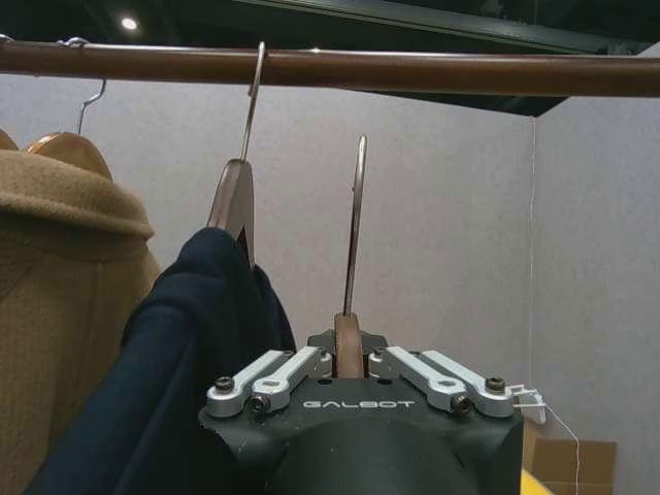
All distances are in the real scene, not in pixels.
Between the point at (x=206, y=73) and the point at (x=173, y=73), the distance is 3 centimeters.
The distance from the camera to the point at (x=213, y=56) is 29 centimeters.
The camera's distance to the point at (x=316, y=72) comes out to 28 centimeters.
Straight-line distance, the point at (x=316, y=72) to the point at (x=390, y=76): 5 centimeters.
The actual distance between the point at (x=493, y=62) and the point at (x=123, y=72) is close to 26 centimeters.
